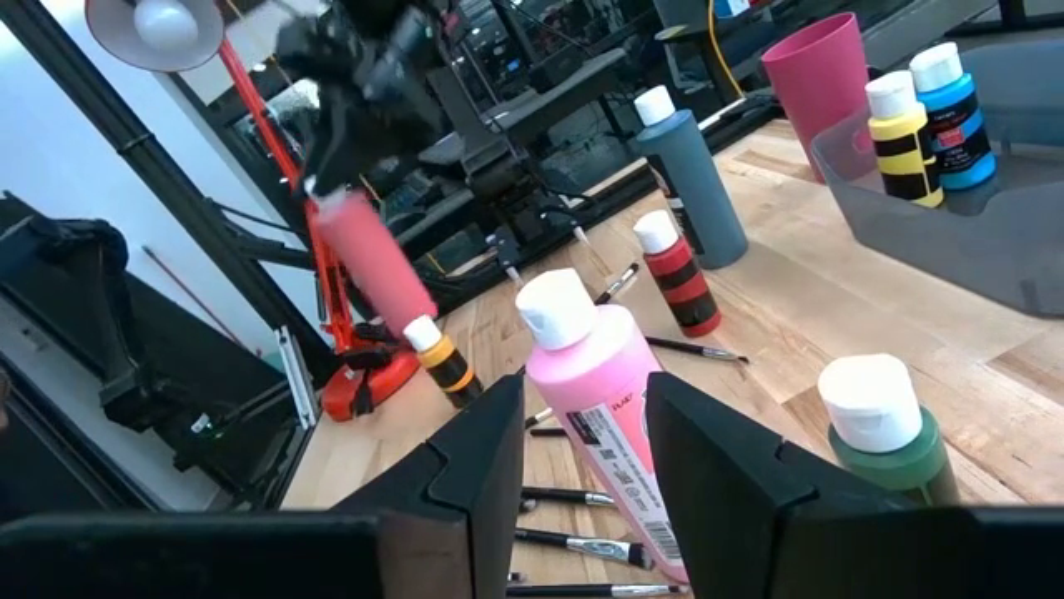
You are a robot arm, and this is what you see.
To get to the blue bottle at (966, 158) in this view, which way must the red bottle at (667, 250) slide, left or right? right
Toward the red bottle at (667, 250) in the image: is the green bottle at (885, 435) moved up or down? up
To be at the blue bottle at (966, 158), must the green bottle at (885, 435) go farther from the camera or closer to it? farther
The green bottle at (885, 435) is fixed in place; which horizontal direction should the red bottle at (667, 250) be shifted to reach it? right
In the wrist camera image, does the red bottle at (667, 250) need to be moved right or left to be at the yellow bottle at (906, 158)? right
